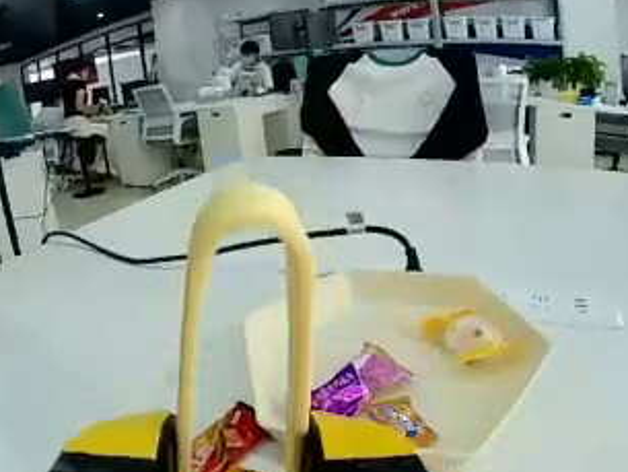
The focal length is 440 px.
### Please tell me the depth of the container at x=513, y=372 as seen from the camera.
around 25.8cm

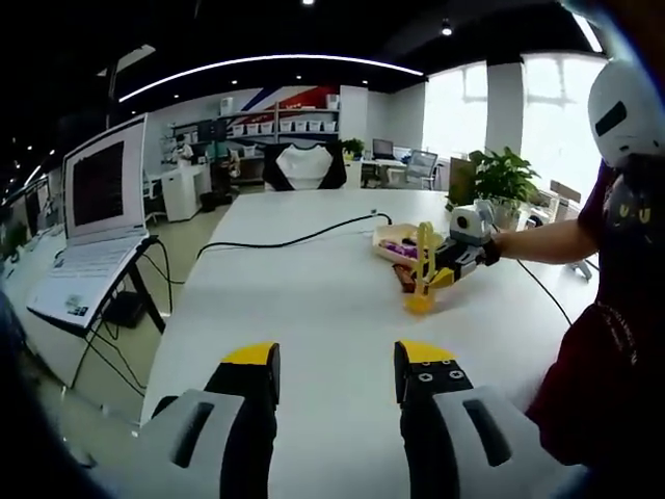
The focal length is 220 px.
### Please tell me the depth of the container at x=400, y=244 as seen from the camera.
around 54.2cm

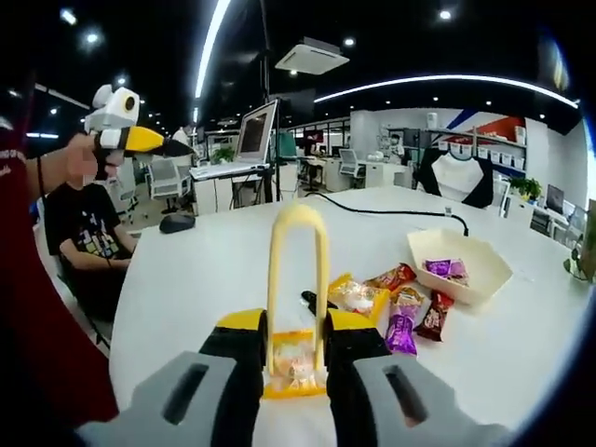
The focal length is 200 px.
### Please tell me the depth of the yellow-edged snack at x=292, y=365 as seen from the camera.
around 12.5cm

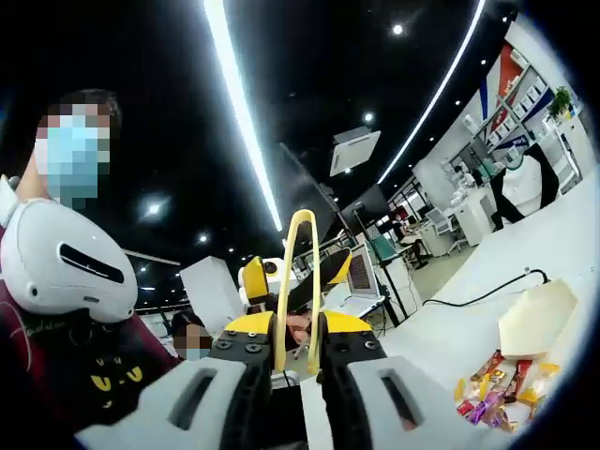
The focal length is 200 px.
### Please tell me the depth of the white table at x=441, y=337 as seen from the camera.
around 36.1cm

